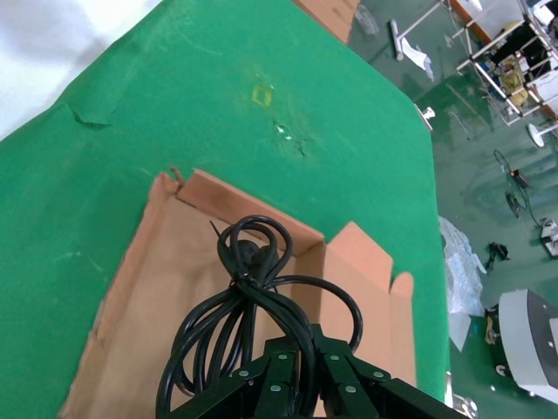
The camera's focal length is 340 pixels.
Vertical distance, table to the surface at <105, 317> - 3.6cm
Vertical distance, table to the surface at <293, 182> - 0.0cm
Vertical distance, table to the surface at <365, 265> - 2.9cm
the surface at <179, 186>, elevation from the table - 2.2cm
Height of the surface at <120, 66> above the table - 1.6cm
